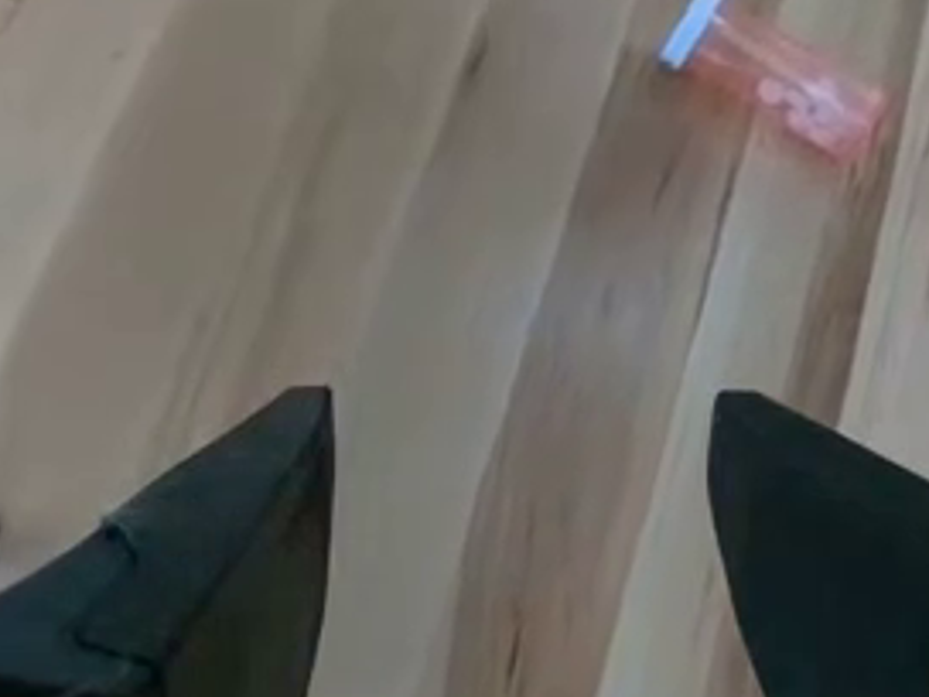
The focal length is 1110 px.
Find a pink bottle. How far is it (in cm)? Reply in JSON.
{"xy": [725, 42], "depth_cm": 32.6}
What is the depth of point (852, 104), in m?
0.33
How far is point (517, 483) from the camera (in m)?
0.29
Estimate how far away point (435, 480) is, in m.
0.29
